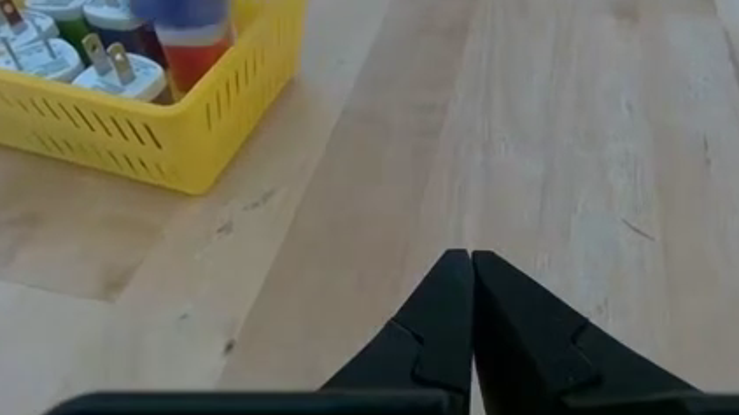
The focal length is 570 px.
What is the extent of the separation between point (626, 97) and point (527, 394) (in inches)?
9.11

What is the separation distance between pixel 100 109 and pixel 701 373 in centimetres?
21.6

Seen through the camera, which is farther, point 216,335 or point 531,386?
point 216,335

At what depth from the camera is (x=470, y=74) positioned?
0.28 metres

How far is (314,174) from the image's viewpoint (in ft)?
0.78

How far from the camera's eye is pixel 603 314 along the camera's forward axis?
0.19 meters

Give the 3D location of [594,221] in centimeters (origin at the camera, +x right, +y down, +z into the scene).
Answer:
(8.8, 0.5, 21.6)

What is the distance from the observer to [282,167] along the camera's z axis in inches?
9.53

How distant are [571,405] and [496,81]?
0.24m

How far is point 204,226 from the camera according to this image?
22.4 centimetres

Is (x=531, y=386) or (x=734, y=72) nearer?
(x=531, y=386)

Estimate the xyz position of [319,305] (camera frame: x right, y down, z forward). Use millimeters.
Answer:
(-17, 33, 199)

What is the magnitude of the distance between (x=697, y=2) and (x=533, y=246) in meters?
0.22

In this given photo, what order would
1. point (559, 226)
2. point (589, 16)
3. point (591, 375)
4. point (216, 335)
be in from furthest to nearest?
1. point (589, 16)
2. point (559, 226)
3. point (216, 335)
4. point (591, 375)

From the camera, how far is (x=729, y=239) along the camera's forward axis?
20.7cm

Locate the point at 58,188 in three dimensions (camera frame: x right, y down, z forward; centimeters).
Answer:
(-12.6, -0.8, 24.1)

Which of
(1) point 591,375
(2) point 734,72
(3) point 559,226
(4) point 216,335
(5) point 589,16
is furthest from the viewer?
(5) point 589,16

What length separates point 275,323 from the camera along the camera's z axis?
19.6 centimetres

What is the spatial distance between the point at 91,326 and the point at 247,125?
0.10m

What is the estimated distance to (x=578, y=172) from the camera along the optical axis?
23.3 centimetres

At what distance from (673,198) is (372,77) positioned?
0.486 feet

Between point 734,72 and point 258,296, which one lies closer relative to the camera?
point 258,296

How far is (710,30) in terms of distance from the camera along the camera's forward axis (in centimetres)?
29.5
